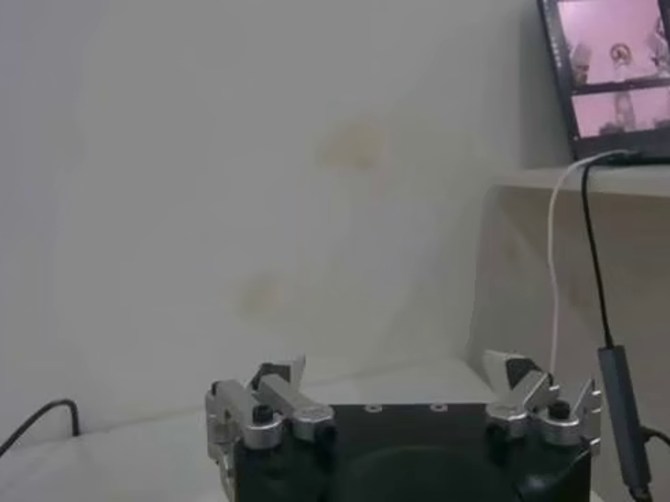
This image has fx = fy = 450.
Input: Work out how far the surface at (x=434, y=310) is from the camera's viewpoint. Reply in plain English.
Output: Maybe 660 millimetres.
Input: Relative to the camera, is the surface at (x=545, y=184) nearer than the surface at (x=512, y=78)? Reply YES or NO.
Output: YES
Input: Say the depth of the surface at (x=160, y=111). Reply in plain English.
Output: I'd estimate 578 millimetres.
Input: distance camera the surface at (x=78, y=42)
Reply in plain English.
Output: It's 560 millimetres away.
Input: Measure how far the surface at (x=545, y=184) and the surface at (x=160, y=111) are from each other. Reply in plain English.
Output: approx 478 millimetres
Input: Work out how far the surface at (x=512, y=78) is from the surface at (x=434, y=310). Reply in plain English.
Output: 358 millimetres or so.
